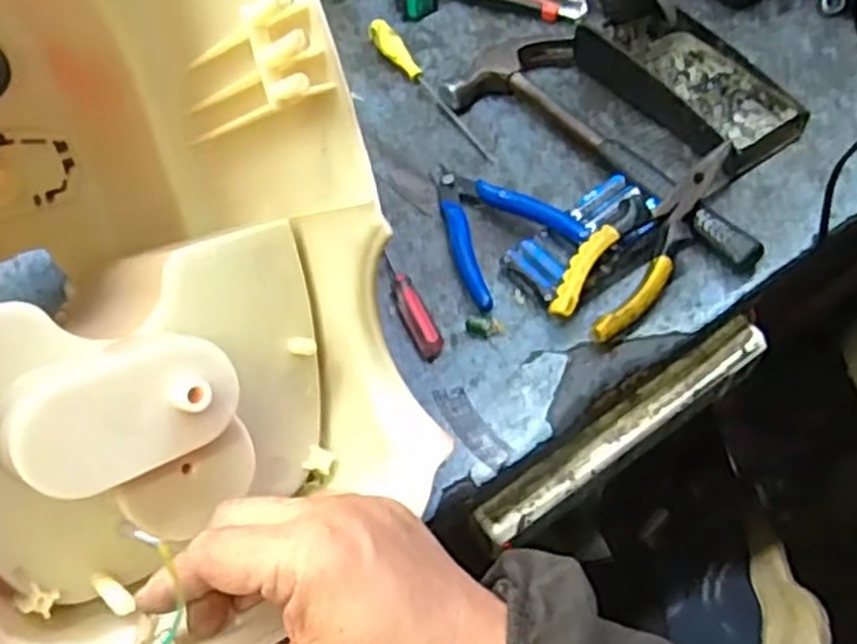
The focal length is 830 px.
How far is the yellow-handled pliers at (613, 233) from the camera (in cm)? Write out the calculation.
Edges: (725, 141), (601, 343)
Real size across the line of sight ~ 14.2 cm
Apparent size = sqrt((725 - 601)**2 + (343 - 141)**2) = 237 px
Depth = focal length * real size / apparent size = 830 * 14.2 / 237 = 49.7 cm
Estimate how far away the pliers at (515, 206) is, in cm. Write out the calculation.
Edges: (437, 180), (587, 238)
Real size across the line of sight ~ 10.2 cm
Apparent size = sqrt((587 - 437)**2 + (238 - 180)**2) = 161 px
Depth = focal length * real size / apparent size = 830 * 10.2 / 161 = 52.6 cm
